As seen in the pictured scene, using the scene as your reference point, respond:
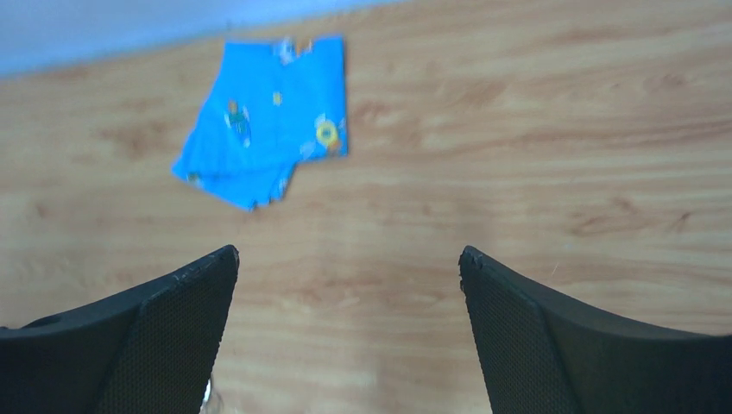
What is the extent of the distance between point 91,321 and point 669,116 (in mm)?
407

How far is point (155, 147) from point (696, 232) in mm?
560

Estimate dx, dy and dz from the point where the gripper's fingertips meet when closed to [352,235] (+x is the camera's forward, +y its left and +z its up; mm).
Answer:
(209, 4, -9)

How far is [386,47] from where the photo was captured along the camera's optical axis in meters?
0.42

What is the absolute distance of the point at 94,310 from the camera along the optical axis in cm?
8.2

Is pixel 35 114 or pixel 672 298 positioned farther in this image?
pixel 35 114

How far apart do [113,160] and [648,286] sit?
1.950 ft

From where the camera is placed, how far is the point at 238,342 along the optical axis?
1.166 ft

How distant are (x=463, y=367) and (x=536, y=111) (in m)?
0.24

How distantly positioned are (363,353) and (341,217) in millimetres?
127

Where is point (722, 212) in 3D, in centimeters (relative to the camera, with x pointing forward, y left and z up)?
(28.0, -27.3, -0.6)

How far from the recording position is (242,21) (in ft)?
1.65

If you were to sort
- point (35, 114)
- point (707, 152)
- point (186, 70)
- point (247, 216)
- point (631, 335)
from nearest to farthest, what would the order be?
point (631, 335), point (707, 152), point (247, 216), point (186, 70), point (35, 114)

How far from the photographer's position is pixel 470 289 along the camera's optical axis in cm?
13.2

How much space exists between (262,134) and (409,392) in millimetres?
294

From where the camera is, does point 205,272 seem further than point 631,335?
Yes

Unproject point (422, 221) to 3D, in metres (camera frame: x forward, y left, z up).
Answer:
(0.343, -0.055, -0.015)

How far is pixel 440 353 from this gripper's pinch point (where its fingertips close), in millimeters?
198

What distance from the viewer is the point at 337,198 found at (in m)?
0.38

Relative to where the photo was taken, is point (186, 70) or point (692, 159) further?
point (186, 70)

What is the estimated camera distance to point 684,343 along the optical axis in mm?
45

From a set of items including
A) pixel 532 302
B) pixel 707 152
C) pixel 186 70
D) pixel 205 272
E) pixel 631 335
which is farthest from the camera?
pixel 186 70

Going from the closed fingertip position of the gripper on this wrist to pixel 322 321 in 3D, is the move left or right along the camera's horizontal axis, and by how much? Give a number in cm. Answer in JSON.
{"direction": "left", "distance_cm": 3.1}

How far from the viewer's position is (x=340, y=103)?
40.1 centimetres

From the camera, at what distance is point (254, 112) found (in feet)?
1.37

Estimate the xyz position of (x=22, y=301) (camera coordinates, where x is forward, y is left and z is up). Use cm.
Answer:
(45.1, 41.7, -11.8)

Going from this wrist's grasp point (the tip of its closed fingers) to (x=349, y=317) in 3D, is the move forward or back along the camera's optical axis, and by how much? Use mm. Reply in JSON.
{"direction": "forward", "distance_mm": 185}
